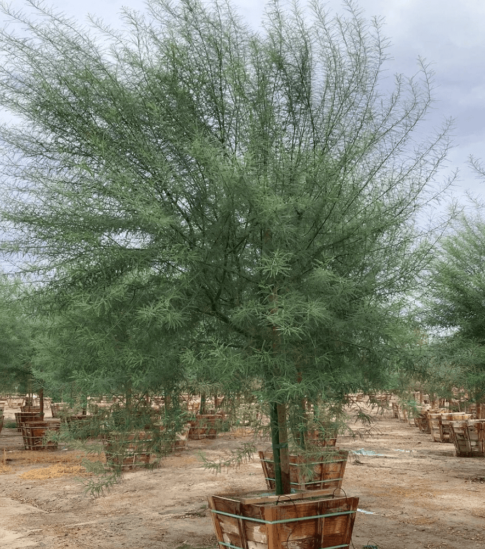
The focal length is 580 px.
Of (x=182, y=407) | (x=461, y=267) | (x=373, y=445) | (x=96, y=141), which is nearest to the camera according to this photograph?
(x=96, y=141)

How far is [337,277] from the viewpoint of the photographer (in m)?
5.31

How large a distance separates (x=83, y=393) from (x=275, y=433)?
218 cm

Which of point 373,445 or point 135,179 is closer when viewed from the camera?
point 135,179

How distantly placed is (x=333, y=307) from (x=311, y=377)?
2.38ft

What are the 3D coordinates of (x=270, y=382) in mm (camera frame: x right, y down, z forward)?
(271, 1034, 5602)

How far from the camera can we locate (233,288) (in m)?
6.12

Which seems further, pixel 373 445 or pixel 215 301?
pixel 373 445

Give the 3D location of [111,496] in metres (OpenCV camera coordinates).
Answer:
(-2.87, 4.84, 12.73)

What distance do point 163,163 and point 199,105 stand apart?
0.90 m

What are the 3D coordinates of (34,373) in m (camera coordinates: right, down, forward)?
(-6.92, 3.28, 19.45)

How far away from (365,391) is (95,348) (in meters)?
2.96

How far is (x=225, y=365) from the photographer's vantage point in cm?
515

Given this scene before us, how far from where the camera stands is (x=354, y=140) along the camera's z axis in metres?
6.23

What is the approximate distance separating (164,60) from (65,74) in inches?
42.2

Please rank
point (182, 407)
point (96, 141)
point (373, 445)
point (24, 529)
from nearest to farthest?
point (96, 141), point (182, 407), point (24, 529), point (373, 445)

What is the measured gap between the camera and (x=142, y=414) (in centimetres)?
642

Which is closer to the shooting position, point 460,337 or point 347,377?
point 347,377

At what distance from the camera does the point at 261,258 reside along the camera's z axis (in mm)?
5203

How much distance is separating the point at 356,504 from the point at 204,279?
309 centimetres

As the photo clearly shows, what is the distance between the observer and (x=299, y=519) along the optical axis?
6043mm

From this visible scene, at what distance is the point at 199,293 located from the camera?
5977mm

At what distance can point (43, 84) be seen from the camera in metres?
5.94
